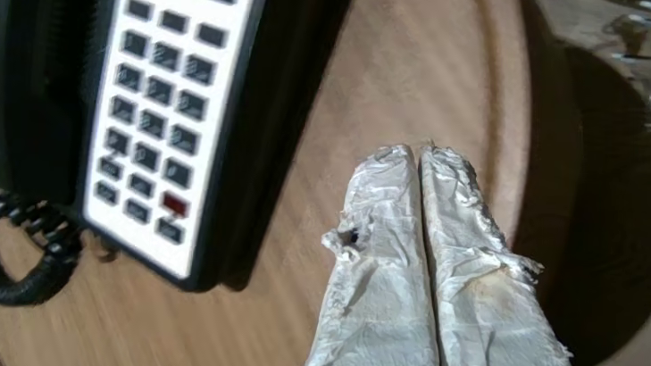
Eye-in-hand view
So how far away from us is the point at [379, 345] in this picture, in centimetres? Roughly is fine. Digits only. 8
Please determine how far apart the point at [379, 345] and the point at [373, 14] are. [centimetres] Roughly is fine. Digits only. 19
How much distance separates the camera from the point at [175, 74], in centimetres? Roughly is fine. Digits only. 25
